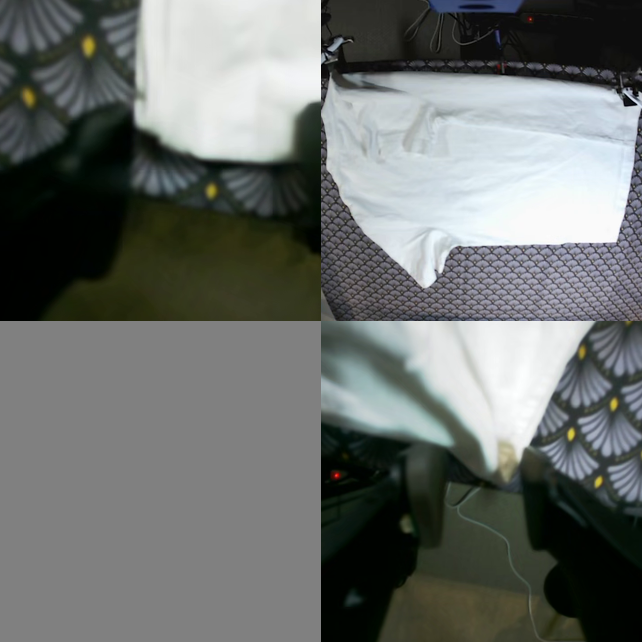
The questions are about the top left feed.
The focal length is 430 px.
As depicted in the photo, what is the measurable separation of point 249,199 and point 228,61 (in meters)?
0.053

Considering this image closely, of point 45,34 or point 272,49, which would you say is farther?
point 45,34

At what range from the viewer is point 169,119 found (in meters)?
0.118

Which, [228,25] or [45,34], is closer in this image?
[228,25]

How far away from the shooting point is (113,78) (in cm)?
12.9

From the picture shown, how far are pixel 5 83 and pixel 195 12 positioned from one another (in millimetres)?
64

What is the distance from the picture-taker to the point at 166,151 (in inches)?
5.48

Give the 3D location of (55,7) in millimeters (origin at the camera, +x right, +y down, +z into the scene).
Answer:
(-29, -43, 125)

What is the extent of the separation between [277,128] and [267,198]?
0.116 ft

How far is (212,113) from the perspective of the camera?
11.5 centimetres

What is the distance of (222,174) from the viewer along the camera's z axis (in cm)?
14.0

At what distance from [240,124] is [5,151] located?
0.079 m

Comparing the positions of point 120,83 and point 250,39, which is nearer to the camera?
point 250,39

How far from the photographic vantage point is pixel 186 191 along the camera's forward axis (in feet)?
0.477

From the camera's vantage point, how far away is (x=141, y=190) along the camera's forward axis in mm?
148

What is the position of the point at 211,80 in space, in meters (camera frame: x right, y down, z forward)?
(0.014, -0.021, 0.113)

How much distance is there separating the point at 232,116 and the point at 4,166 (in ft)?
0.261

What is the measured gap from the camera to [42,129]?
143 millimetres

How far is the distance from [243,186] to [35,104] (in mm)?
71

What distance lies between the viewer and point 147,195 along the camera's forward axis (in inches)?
5.86

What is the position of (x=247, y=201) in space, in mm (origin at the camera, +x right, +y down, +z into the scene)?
(30, 14, 143)
